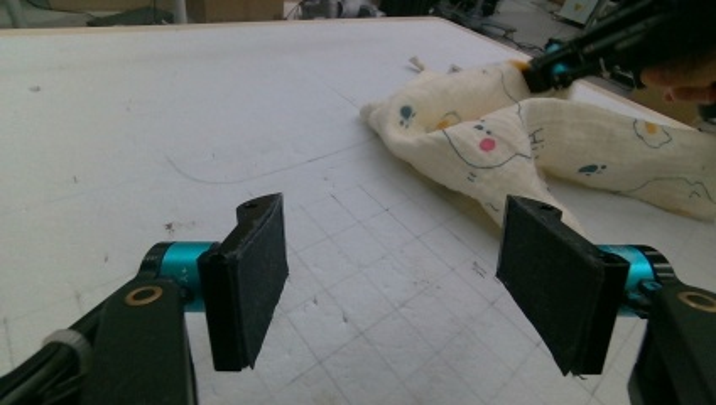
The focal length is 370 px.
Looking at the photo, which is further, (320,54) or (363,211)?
(320,54)

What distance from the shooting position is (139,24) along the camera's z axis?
187.8 cm

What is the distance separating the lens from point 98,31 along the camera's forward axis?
1.017ft

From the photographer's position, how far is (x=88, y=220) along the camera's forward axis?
16.1 centimetres

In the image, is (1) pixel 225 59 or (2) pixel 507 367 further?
(1) pixel 225 59

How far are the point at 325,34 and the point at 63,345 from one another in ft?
1.35

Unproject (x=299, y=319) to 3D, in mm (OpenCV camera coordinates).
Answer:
(-23, 46, 144)

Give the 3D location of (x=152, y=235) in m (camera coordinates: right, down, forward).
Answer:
(-0.091, 0.015, 0.161)

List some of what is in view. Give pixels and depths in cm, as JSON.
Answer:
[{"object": "cloth", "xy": [509, 142], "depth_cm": 20.2}]

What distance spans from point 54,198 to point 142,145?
53mm

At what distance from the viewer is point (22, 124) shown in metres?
0.20

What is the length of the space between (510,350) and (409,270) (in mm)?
53

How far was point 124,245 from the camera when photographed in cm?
15.5

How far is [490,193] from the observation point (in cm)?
19.8

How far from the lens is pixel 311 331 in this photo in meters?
0.14

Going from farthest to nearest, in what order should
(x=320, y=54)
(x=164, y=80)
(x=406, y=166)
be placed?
1. (x=320, y=54)
2. (x=164, y=80)
3. (x=406, y=166)

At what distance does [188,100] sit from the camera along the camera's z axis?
251 millimetres

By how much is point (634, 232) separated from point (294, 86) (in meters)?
0.26
